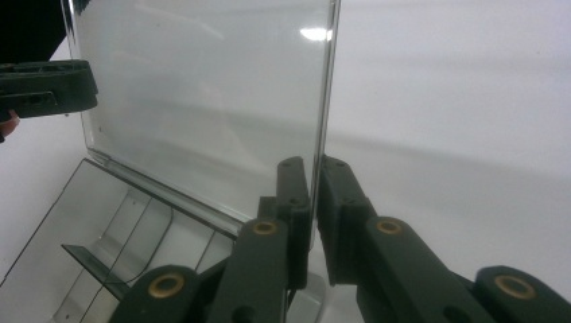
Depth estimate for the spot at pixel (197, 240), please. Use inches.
7.5 in
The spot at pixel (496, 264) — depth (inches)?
5.0 in
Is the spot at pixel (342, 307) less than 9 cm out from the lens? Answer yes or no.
no
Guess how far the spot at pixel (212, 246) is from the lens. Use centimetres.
18.5 cm
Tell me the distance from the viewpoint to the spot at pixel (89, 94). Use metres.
0.175 m
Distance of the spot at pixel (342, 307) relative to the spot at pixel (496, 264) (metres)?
0.071 m
